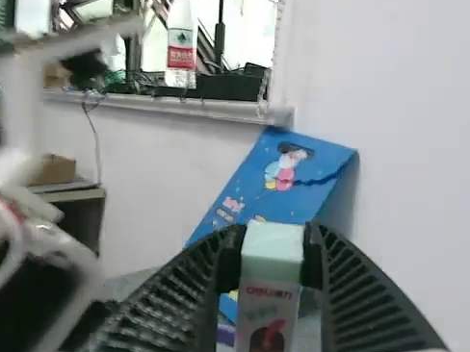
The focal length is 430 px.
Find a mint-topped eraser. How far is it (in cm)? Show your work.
Position in the image: (268, 311)
Opposite edges: (237, 299), (299, 303)
Span in pixels = √((299 - 237)² + (303 - 299)²) = 62 px
Actual span ≈ 1.7 cm
Depth = focal length × actual span / span in pixels = 430 × 1.7 / 62 = 11.8 cm
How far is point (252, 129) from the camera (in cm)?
73.9
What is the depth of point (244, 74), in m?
0.780
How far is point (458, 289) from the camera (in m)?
0.489
